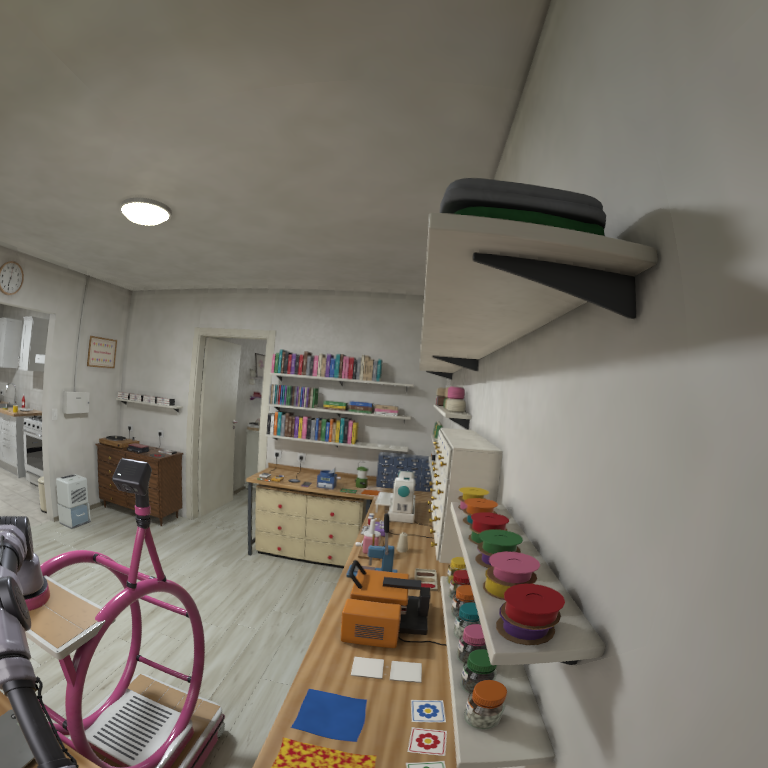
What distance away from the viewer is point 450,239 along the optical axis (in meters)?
0.396

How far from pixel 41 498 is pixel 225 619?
109.34 inches

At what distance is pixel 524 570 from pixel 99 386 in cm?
466.9

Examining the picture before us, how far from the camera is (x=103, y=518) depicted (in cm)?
329.8

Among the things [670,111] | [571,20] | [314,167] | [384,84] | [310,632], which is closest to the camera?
[670,111]

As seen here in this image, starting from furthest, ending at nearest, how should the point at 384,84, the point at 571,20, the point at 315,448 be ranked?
1. the point at 315,448
2. the point at 384,84
3. the point at 571,20

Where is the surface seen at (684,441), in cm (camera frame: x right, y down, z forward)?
(29.3, 5.6, 29.6)

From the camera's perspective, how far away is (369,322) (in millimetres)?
3750

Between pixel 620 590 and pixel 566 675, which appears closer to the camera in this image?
pixel 620 590

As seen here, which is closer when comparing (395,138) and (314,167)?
(395,138)

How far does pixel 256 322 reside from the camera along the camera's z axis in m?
3.854

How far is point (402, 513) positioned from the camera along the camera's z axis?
2.540m

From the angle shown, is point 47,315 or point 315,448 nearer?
point 315,448

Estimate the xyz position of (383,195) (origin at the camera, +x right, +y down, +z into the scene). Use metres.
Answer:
(-0.002, -0.921, 1.741)

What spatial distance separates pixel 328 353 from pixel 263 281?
3.163 feet

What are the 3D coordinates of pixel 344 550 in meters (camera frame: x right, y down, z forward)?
(-0.354, 1.491, 3.242)

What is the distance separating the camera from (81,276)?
3121 mm

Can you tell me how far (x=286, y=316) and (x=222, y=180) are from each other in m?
2.265

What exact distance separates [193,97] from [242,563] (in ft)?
11.242

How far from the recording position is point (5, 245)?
2032 millimetres

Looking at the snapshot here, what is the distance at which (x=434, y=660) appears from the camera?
1081mm

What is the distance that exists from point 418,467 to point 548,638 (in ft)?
10.178

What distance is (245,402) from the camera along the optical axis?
5368 millimetres
